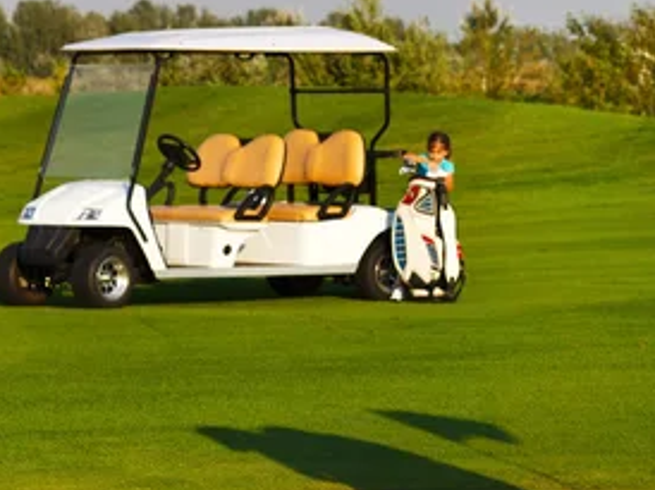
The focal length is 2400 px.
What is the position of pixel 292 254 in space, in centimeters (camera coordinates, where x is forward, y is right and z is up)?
(2077, -30, -8)

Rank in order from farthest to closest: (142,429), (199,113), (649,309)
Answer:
(199,113) → (649,309) → (142,429)

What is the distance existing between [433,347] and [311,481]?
19.9 ft

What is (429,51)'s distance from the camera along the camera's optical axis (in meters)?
61.2

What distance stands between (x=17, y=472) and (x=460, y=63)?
196 ft

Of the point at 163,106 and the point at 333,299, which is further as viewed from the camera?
the point at 163,106

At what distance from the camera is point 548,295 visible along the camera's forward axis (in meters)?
21.1

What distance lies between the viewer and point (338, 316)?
63.8 feet

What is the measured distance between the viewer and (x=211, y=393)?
1423 centimetres

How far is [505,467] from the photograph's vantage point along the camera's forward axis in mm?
11015

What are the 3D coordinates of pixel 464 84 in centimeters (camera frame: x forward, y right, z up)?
(5978, 343, 400)

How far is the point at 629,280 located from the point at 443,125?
25.7m

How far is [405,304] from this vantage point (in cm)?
2052

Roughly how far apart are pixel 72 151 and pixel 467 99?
29.8 meters

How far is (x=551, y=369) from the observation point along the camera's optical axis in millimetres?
15111

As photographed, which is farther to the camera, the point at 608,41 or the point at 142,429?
the point at 608,41

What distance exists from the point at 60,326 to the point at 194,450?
7328mm

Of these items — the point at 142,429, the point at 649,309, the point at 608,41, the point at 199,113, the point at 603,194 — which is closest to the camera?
the point at 142,429

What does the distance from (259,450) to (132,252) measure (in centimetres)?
919

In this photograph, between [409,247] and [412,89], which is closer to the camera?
[409,247]

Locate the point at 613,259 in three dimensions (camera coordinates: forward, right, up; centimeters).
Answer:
(2554, 305, -15)

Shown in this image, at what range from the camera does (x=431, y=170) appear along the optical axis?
20.3 metres

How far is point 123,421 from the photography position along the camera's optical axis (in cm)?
1297
